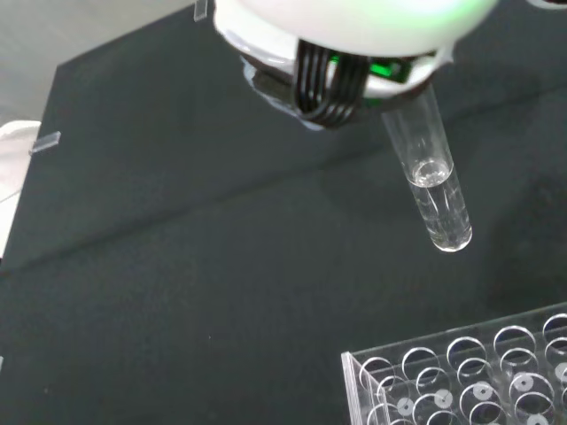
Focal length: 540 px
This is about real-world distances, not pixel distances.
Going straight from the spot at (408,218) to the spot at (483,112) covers four inches.
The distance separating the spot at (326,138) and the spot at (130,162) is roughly nine inches.
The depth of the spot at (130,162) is twenty-four inches.
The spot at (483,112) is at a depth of eighteen inches.
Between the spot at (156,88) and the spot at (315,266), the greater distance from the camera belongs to the spot at (156,88).
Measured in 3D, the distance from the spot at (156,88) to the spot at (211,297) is twelve inches.
